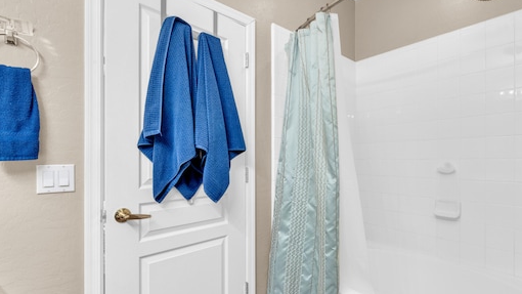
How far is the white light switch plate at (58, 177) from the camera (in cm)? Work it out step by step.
Opposite edges: (36, 179), (74, 179)
Actual size: about 15.0 cm
Apparent size = 74 - 36 = 38 px
Focal length: about 270 px
Distance from the camera = focal length * actual size / apparent size = 270 * 15.0 / 38 = 106.6 cm
